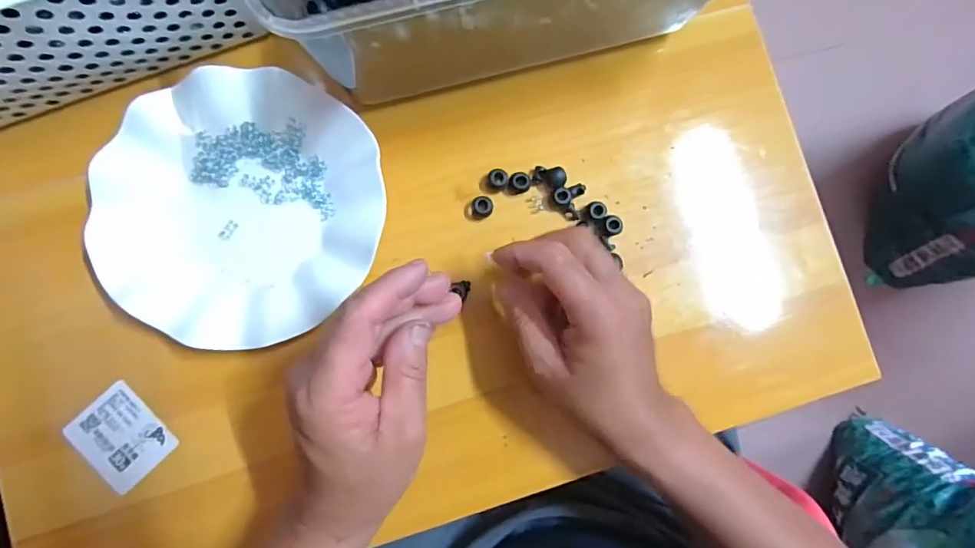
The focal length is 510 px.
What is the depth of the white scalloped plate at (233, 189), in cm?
34.6
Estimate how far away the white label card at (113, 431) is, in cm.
34.2
